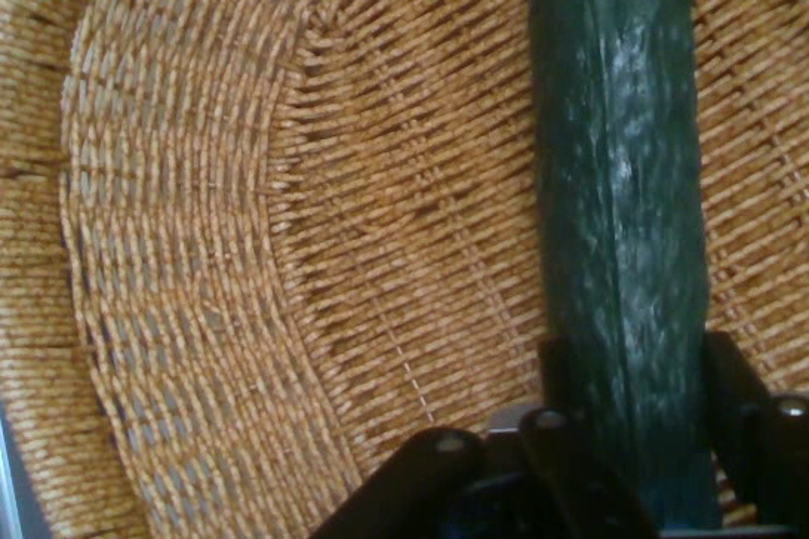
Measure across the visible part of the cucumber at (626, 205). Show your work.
Physical size ≈ 3.2 cm
Edges: (540, 210), (701, 202)
Apparent size = √((701 - 540)² + (210 - 202)²) = 161 px
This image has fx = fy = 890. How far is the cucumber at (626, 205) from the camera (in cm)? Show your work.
Depth = focal length · physical size / apparent size = 890 · 3.2 / 161 = 17.7 cm
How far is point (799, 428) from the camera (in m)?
0.133
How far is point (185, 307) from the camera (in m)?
0.259
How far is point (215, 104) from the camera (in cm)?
26.4
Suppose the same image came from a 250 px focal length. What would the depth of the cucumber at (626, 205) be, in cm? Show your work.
Depth = focal length · physical size / apparent size = 250 · 3.2 / 161 = 5.0 cm
